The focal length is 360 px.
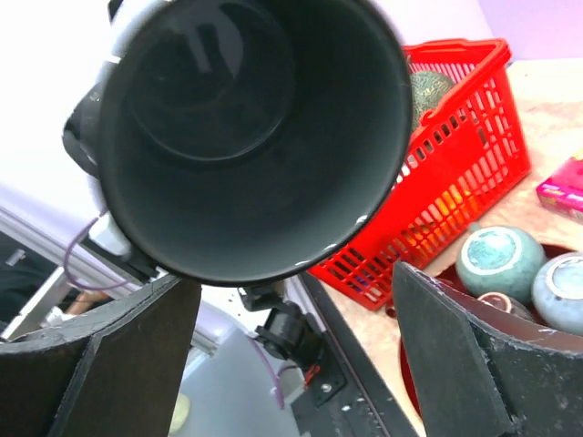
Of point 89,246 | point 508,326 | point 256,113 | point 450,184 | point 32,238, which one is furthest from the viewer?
point 32,238

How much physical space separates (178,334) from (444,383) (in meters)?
0.09

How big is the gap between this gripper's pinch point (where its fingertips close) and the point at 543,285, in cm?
37.3

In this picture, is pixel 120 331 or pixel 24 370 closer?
pixel 24 370

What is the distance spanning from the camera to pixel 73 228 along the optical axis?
74.9 centimetres

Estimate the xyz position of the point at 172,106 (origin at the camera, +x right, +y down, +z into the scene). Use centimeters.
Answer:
(-5.1, -4.8, 14.5)

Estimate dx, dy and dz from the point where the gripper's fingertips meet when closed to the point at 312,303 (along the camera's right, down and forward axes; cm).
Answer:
(3.2, 15.7, 64.0)

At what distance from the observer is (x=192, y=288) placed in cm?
13.8

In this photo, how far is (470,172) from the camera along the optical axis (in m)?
0.57

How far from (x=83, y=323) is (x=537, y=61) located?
1.00 m

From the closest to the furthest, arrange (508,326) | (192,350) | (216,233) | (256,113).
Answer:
(508,326)
(216,233)
(256,113)
(192,350)

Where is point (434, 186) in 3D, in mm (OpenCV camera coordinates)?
(209, -59, 552)

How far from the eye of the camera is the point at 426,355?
10.9 centimetres

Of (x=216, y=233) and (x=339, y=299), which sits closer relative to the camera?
(x=216, y=233)

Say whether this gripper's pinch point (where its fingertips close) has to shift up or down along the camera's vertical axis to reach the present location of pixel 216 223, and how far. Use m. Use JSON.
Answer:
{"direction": "up", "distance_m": 0.018}

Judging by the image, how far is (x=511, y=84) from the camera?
80.6 centimetres

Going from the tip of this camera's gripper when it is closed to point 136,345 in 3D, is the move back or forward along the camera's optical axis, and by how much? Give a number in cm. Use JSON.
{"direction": "back", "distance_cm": 5.8}

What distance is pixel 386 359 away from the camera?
578 millimetres

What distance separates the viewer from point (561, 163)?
58.4 centimetres

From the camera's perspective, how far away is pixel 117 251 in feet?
1.71

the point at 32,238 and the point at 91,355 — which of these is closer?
the point at 91,355

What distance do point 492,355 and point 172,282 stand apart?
0.09 meters

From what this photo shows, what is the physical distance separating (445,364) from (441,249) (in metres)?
0.57

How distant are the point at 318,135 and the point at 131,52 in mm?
86

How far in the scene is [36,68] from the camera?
626 mm

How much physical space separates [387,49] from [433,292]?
71mm

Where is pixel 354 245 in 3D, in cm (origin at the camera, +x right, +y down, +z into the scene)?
(8.7, 3.3, 55.7)
